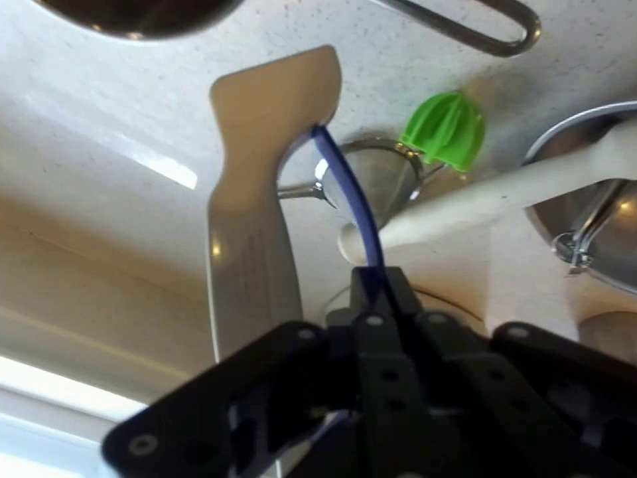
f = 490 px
What's the depth of the pale pestle at x=515, y=189 in this frame? [m] -> 0.384 meters
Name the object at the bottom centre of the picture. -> A black robot gripper
distance the pale pestle at x=515, y=189 and the green reamer at x=446, y=129
[m] -> 0.073 meters
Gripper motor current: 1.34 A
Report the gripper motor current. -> 1.34 A
is pixel x=597, y=130 nearer to camera compared to pixel x=385, y=338 -> no
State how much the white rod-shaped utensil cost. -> Can't tell from the photo
Guess how far the green reamer at x=446, y=129 is from the lens. [m] -> 0.366 meters
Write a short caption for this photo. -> Gripper above assorted kitchen utensils
